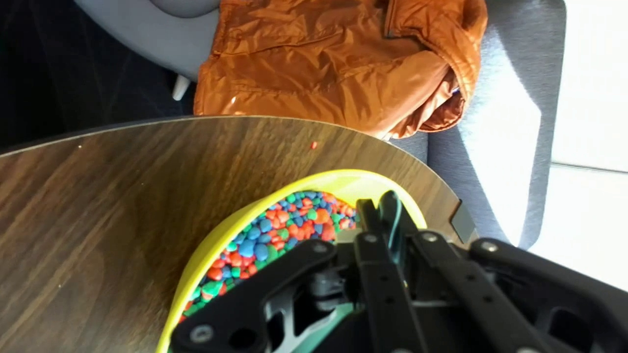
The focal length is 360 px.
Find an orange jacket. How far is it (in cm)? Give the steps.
Pixel: (334, 73)
Endpoints: (199, 69), (479, 69)
Apparent size = 479 - 199 = 280 px
Actual size: about 56.2 cm
Depth = focal length * actual size / apparent size = 360 * 56.2 / 280 = 72.3 cm
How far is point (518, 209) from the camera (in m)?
1.54
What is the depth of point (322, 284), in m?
0.12
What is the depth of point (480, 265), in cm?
11.6
